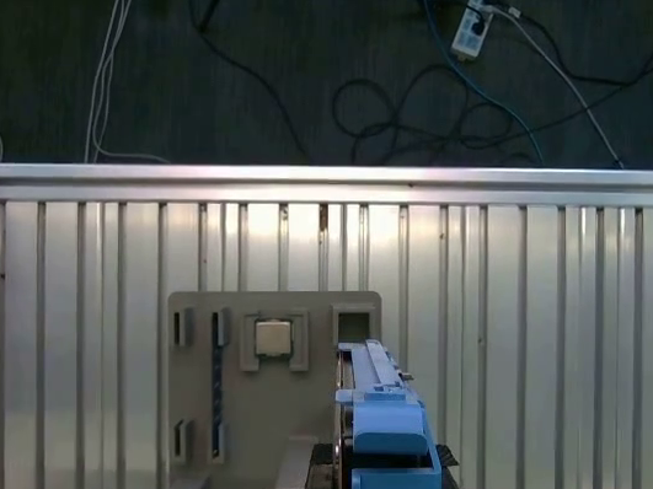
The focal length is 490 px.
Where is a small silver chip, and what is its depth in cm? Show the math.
Pixel: (276, 337)
Opposite edges: (255, 338), (292, 338)
Size in pixels = 292 − 255 = 37 px
Physical size ≈ 3.5 cm
Distance = focal length × physical size / size in pixels = 490 × 3.5 / 37 = 46.4 cm
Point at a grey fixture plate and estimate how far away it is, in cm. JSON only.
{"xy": [239, 402], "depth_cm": 47.4}
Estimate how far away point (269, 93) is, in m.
1.326
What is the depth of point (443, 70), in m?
1.332
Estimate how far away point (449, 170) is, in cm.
48.7
